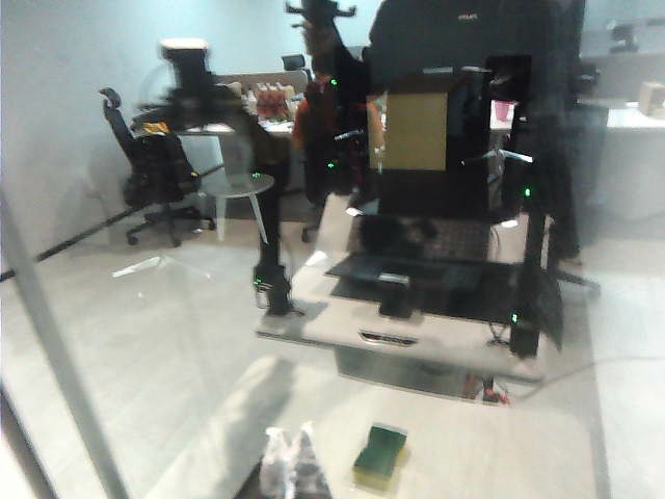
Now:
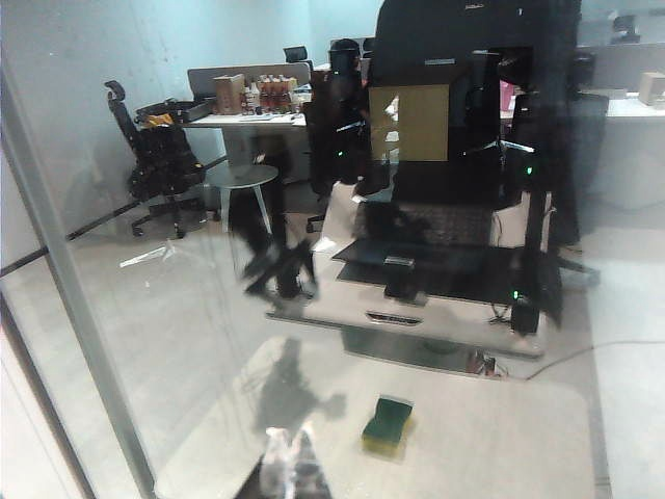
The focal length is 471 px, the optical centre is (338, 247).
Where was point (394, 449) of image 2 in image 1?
[386, 483]
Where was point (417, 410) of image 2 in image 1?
[411, 439]
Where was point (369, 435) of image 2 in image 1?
[361, 467]
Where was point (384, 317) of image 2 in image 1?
[379, 337]
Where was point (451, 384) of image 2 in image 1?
[447, 409]
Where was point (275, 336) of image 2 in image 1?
[266, 355]
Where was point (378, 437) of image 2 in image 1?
[370, 469]
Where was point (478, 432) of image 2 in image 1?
[475, 464]
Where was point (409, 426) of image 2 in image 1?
[403, 458]
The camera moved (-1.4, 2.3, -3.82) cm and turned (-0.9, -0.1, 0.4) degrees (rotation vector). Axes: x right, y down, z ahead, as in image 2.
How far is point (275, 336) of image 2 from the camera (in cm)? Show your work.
Match in image 1: (266, 355)
Lens distortion: small
Corrected for the turn = (266, 355) rotated by (0.9, 0.1, -0.4) degrees = (268, 348)
Disparity in y = 348 - 336 = 12 px
Pixels from centre = 348 - 247 = 101 px
Depth = (focal length * move down - pixels from centre * move ahead) / disparity = (471 * 2.3 - 101 * (-3.82)) / 12 = (1083.3 - (-385.82)) / 12 = 1469.12 / 12 = 122.4 cm
